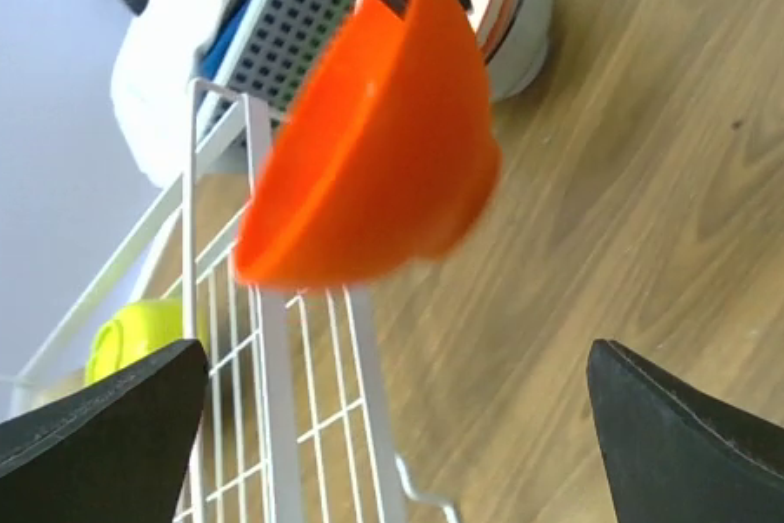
### How big is the sideways gap from the hand to the orange bowl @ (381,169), and which way?
0.4 centimeters to the left

### Would moving the gripper 11 centimeters in its pointing direction leave it still before the orange bowl?
No

